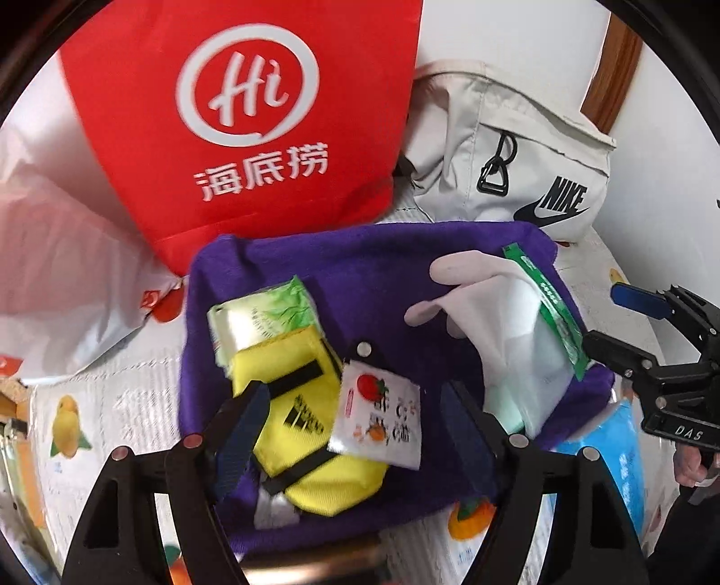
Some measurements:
**What's the straight distance from the spot at <347, 267> over to the beige Nike bag at <513, 158> in cm? Format: JSON**
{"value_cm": 18.9}

**What's the straight distance from the green sachet at <549, 306> over to the green tissue pack at <266, 315> in cm? Format: JSON**
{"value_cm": 21.5}

**What's the straight distance from the purple towel at <360, 270> over to the white glove at <495, 311> in cm? Format: JSON**
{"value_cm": 12.0}

